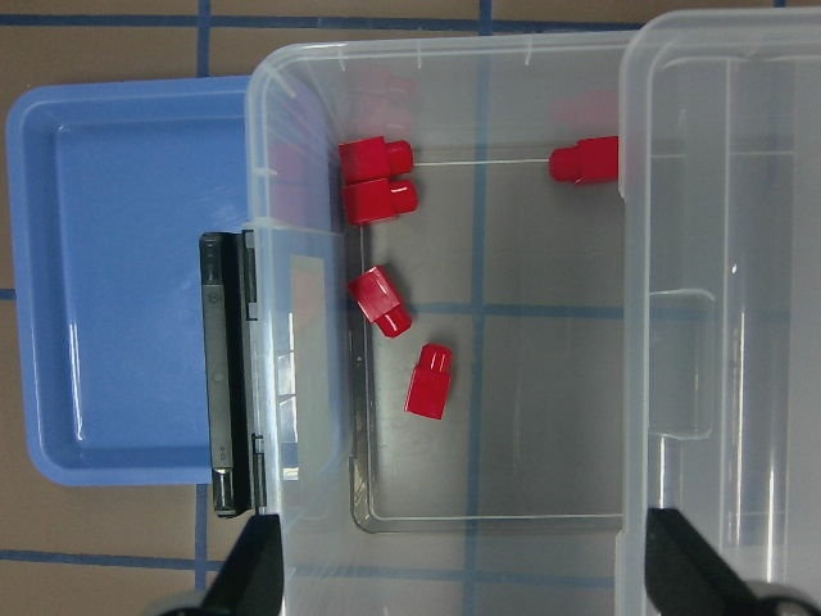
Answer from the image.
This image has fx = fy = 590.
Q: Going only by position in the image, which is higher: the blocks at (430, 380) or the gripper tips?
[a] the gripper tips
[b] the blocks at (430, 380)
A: b
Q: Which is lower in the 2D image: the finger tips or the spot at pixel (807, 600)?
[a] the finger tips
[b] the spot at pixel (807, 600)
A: b
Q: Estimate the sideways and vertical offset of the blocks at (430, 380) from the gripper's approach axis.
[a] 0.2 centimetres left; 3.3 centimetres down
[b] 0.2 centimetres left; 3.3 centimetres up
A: a
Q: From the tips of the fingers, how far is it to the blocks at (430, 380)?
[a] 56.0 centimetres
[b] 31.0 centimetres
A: b
